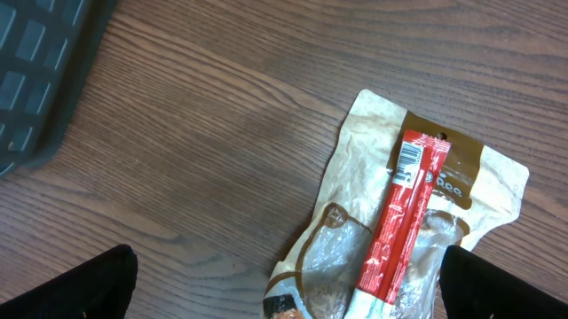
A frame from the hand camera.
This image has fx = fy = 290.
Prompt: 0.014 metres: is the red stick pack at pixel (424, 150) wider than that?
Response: Yes.

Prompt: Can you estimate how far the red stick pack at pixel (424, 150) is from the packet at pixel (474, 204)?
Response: I'd say 0.062 metres.

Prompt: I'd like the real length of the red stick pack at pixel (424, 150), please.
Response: I'd put the red stick pack at pixel (424, 150) at 0.125 metres.

